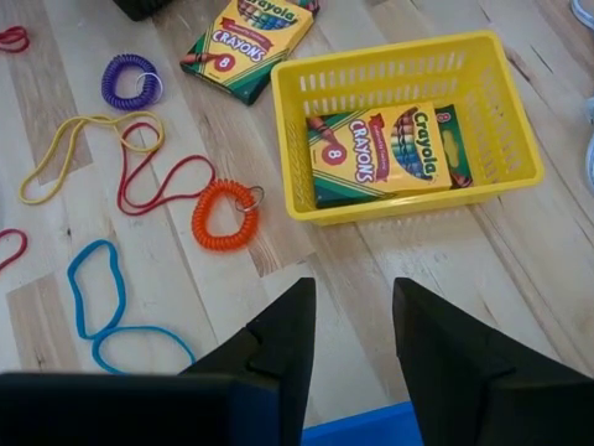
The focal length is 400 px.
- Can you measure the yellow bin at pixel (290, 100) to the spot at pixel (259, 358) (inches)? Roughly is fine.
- About 10 inches apart.
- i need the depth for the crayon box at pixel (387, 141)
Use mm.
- The depth is 292 millimetres.
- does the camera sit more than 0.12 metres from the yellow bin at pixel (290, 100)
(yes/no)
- Yes
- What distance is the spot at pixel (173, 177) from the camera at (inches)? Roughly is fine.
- The camera is 13 inches from the spot at pixel (173, 177).
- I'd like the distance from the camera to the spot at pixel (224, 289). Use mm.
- The spot at pixel (224, 289) sits about 288 millimetres away.
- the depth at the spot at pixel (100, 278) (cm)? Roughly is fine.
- Somewhere near 30 centimetres.
